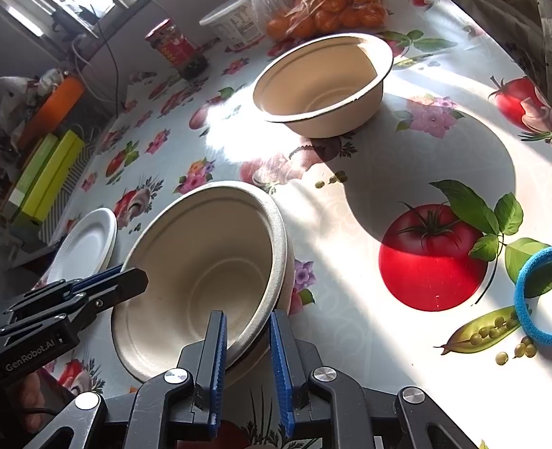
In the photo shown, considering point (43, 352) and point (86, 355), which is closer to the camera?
point (43, 352)

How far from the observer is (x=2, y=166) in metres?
0.730

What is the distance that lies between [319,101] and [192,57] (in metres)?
0.377

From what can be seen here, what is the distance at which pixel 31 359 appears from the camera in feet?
0.314

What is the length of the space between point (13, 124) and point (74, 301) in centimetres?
92.1

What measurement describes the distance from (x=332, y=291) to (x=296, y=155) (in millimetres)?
129

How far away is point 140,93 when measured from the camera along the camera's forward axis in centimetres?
68.7

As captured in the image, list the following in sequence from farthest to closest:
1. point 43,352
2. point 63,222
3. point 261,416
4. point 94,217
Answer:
1. point 63,222
2. point 94,217
3. point 261,416
4. point 43,352

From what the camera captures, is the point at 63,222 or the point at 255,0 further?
the point at 63,222

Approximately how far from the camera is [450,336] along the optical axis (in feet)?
0.414

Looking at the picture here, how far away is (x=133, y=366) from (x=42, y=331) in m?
0.057

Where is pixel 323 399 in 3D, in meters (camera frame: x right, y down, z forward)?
(0.015, 0.049, 0.071)

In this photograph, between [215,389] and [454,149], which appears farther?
[454,149]

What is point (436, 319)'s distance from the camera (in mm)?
135

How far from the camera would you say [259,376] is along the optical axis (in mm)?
167

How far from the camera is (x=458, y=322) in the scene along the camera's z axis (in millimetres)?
128

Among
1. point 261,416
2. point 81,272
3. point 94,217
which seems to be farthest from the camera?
point 94,217

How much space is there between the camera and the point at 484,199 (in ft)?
0.496

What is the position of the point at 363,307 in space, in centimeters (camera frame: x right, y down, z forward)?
(5.2, 4.7, 16.0)

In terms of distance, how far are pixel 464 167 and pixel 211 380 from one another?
0.643ft

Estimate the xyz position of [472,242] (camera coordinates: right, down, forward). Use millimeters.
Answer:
(117, 8, 144)

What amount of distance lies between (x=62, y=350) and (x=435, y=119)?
0.294 m

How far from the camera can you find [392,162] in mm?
200
